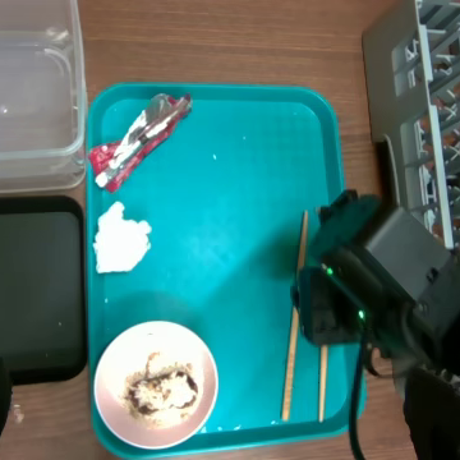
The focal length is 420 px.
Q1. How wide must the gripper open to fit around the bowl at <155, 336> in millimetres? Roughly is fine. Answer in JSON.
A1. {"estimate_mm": 121}

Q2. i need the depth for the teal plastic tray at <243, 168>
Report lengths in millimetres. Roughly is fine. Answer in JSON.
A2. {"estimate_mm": 504}

